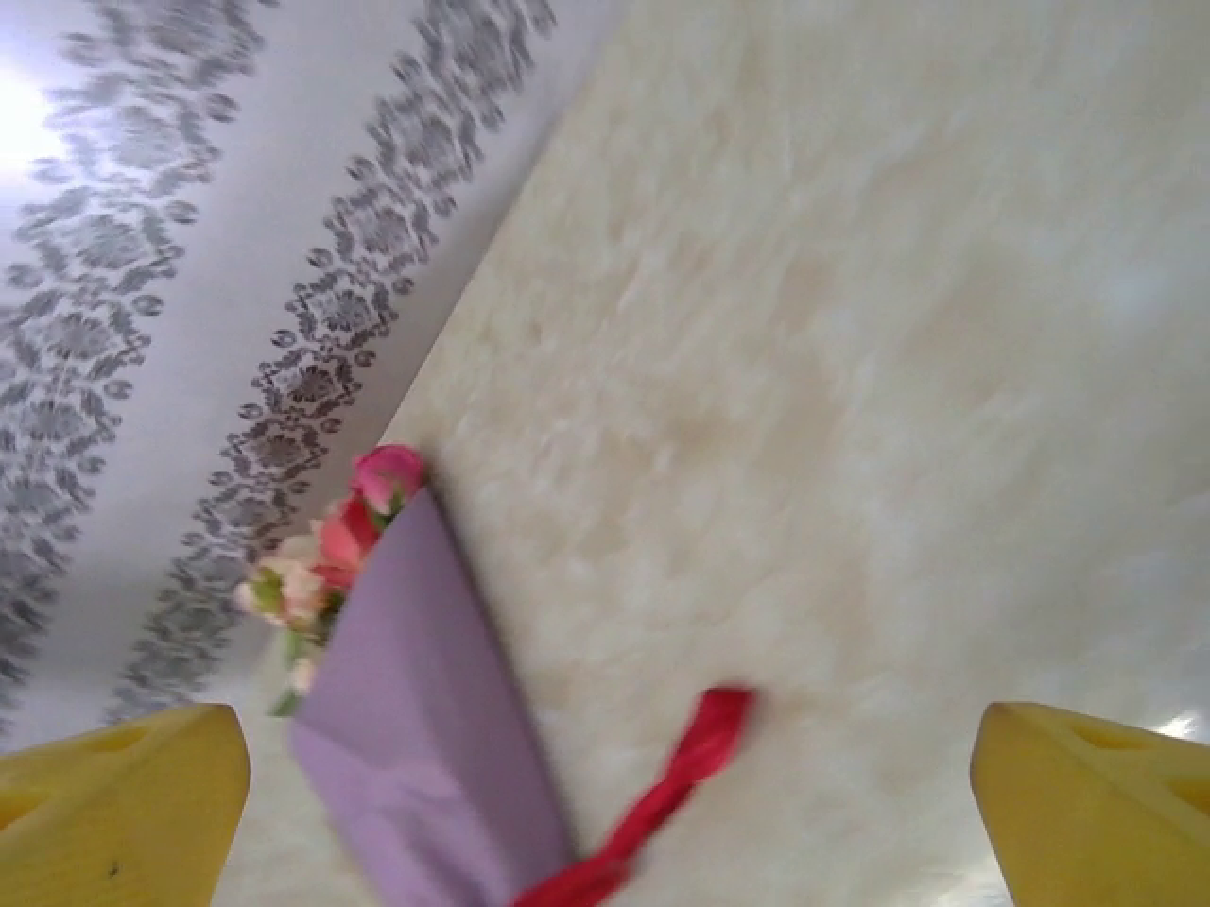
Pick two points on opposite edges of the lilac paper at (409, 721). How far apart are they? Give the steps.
Real size ≈ 12.3 cm
Opposite edges: (302, 767), (511, 678)
Size in pixels = √((511 - 302)² + (767 - 678)²) = 227 px
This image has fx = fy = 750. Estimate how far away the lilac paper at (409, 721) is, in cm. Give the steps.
Depth = focal length × real size / size in pixels = 750 × 12.3 / 227 = 40.6 cm
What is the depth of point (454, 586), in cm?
44.2
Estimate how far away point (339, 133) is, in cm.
40.2
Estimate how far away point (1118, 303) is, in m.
0.250
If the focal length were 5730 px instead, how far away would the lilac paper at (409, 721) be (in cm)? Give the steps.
Depth = focal length × real size / size in pixels = 5730 × 12.3 / 227 = 310.5 cm
